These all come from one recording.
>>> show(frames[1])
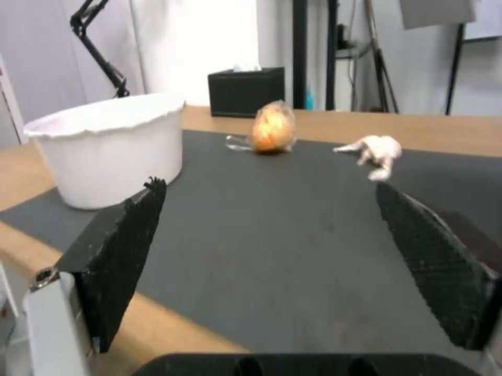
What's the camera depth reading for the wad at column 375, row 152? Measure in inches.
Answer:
16.2 in
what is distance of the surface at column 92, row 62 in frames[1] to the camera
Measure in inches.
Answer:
44.0 in
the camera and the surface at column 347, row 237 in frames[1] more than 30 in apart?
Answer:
no
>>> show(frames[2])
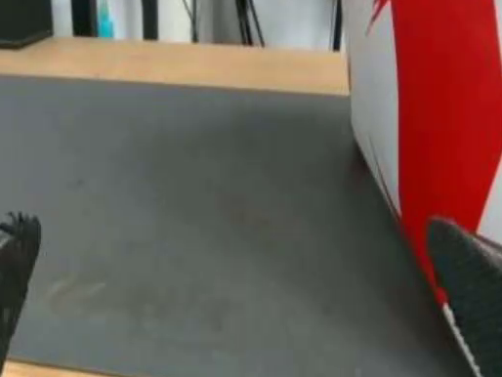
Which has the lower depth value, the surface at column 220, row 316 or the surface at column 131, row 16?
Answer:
the surface at column 220, row 316
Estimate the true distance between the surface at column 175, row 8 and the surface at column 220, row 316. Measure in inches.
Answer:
70.2 in
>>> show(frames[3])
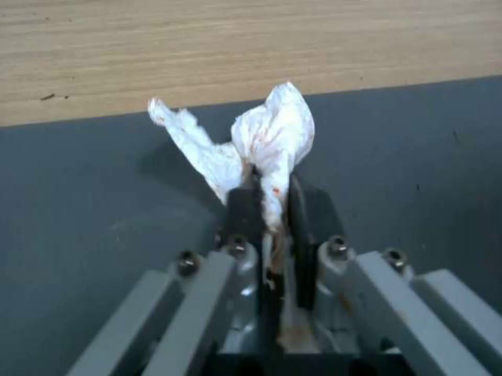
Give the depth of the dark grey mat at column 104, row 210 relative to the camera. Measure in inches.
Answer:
4.5 in
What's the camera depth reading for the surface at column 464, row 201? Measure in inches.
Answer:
4.9 in
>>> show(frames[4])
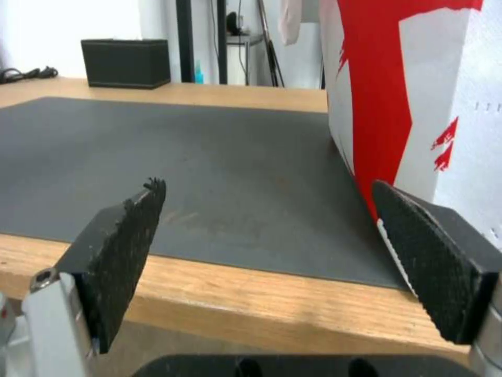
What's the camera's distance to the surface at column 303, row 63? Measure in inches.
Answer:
111.8 in
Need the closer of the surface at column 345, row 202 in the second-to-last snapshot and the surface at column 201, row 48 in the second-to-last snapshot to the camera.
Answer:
the surface at column 345, row 202 in the second-to-last snapshot
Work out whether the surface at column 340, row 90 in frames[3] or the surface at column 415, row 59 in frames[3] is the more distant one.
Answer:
the surface at column 415, row 59 in frames[3]
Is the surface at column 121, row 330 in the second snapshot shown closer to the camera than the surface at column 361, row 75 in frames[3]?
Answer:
no
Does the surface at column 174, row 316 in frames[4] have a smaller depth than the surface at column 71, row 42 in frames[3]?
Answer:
no
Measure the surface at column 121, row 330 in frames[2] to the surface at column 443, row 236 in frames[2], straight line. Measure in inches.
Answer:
6.2 in
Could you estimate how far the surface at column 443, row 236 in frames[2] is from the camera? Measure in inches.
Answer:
5.0 in
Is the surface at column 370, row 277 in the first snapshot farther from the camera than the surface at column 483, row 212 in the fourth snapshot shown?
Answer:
yes
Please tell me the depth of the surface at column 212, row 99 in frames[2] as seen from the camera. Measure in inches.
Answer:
20.7 in
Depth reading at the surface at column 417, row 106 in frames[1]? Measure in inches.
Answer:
99.7 in
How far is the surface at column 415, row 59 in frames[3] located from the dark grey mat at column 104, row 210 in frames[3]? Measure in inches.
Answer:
8.6 in
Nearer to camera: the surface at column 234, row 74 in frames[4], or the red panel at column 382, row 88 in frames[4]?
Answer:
the red panel at column 382, row 88 in frames[4]
